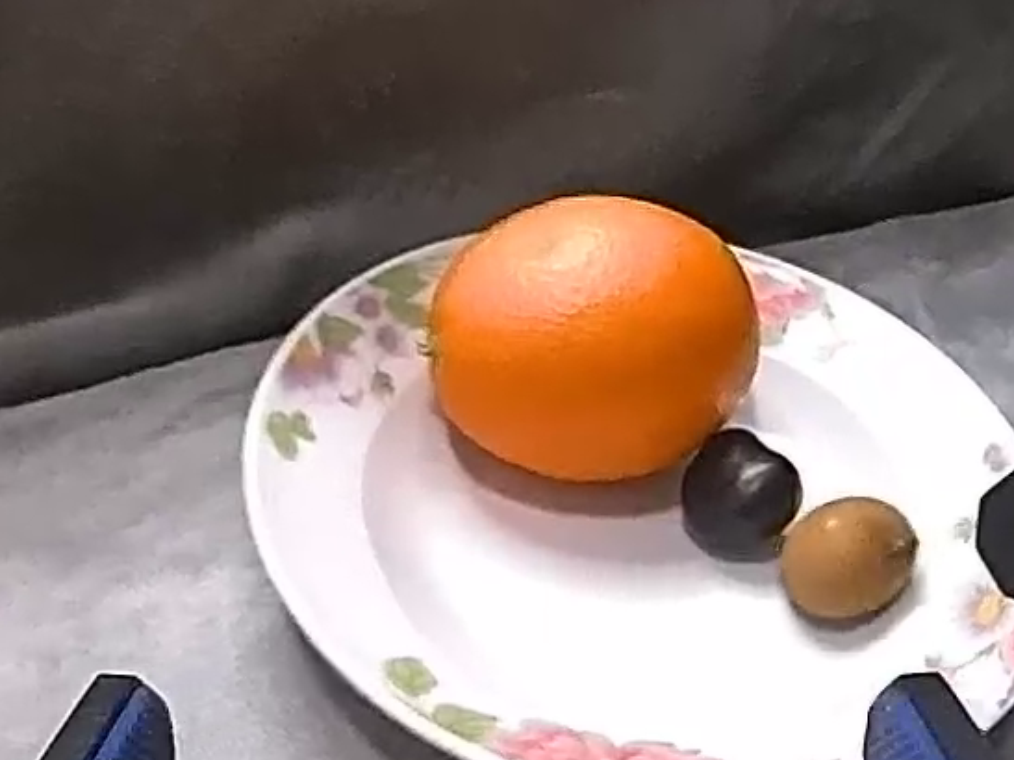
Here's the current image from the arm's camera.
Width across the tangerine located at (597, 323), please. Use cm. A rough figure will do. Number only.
7
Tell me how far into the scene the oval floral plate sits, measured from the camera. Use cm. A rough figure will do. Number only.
23
